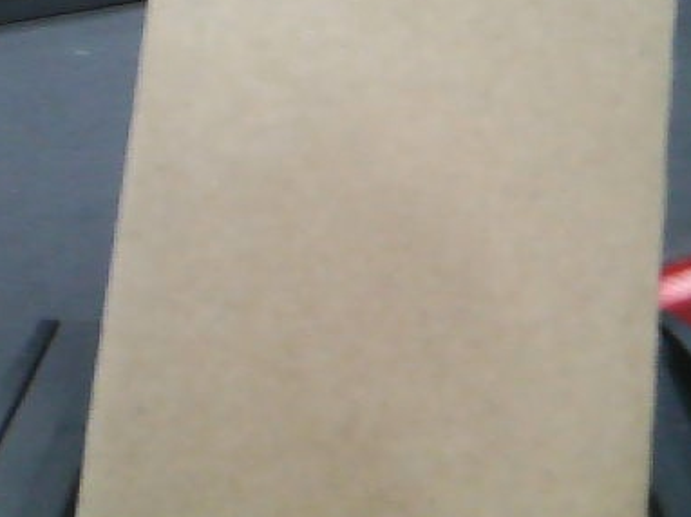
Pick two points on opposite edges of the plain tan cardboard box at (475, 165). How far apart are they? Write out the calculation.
Real span ≈ 5.0 cm
Opposite edges: (128, 146), (665, 176)
Span in pixels = sqrt((665 - 128)^2 + (176 - 146)^2) = 538 px
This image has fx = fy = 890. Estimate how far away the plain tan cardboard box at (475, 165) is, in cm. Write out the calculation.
Depth = focal length * real span / span in pixels = 890 * 5.0 / 538 = 8.3 cm
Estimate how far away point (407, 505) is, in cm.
7.7
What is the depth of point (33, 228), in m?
0.745
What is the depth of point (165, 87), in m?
0.084
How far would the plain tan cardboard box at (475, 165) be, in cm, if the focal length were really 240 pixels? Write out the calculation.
Depth = focal length * real span / span in pixels = 240 * 5.0 / 538 = 2.2 cm
